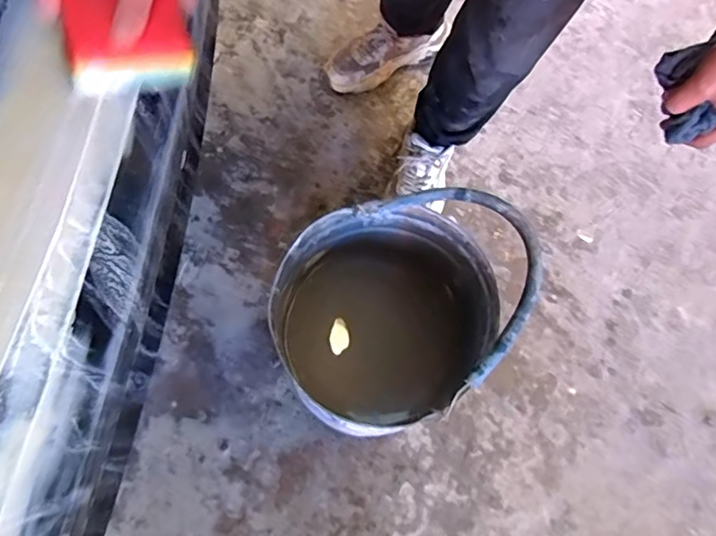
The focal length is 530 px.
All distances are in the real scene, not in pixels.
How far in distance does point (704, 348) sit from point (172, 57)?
106.2cm

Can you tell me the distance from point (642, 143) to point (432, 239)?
0.726 meters

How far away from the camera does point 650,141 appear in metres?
1.149

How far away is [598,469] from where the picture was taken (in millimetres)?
917

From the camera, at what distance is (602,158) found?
113.1 centimetres

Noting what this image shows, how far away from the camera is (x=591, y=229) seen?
107.7 centimetres

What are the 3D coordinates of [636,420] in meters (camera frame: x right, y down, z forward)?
(0.497, 0.273, 0.948)

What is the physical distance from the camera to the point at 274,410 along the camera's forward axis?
90.0 cm

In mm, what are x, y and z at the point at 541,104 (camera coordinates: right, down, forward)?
(397, -354, 1148)

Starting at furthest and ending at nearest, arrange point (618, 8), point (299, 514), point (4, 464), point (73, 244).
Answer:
point (618, 8), point (299, 514), point (73, 244), point (4, 464)

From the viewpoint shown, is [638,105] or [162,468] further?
[638,105]

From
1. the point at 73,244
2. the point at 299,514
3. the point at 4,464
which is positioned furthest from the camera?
the point at 299,514

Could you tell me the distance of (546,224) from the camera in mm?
1066

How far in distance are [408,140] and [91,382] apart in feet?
2.455

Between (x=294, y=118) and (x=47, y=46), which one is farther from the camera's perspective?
(x=294, y=118)

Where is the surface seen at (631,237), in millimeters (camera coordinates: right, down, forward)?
(552, -63, 1072)

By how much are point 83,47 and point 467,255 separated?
1.567 ft

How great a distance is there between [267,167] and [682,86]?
0.737m

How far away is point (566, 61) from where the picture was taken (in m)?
1.187

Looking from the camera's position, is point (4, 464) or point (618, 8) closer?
point (4, 464)

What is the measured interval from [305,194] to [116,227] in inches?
28.81

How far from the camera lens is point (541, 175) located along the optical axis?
1.100 meters

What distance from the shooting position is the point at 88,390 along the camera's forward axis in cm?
32.6
